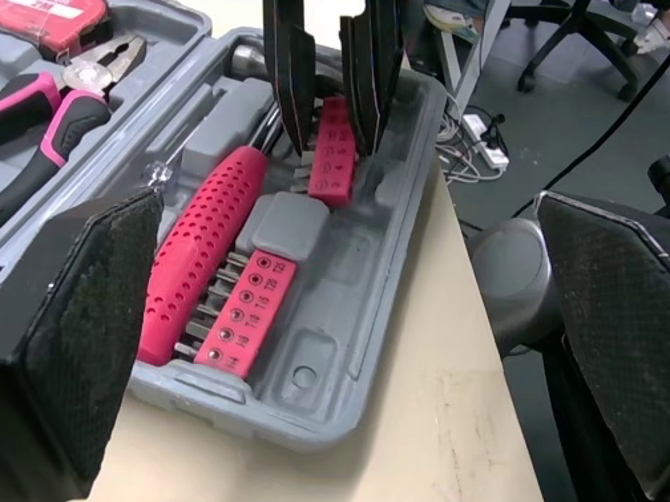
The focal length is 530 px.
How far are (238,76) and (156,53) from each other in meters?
0.044

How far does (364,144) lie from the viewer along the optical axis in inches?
8.84

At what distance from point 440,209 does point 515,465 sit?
4.63 inches

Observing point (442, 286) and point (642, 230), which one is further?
point (442, 286)

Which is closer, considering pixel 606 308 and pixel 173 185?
pixel 606 308

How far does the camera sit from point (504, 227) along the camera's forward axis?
0.431 meters

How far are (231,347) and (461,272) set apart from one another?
0.110 meters

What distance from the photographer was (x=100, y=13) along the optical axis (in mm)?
259

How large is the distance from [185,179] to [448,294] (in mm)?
121

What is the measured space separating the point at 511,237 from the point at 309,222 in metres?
0.259

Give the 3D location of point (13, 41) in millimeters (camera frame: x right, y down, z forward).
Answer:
(-153, -100, 240)

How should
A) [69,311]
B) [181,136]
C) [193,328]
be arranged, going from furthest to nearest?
[181,136]
[193,328]
[69,311]

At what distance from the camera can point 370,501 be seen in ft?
0.534

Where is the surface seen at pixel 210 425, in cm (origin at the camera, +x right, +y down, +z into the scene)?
(-4.0, 5.6, 16.9)

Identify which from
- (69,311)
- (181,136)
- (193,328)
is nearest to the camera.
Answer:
(69,311)

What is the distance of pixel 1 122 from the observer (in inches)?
8.27

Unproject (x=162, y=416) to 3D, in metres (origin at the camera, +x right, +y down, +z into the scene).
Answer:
(-0.056, 0.054, 0.169)

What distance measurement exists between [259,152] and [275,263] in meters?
0.060

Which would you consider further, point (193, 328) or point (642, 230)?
point (193, 328)

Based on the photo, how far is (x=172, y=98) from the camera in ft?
0.780

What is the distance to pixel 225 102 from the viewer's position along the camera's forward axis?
247 mm

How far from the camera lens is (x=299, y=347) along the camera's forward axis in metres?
0.184

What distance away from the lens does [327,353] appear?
0.185 meters
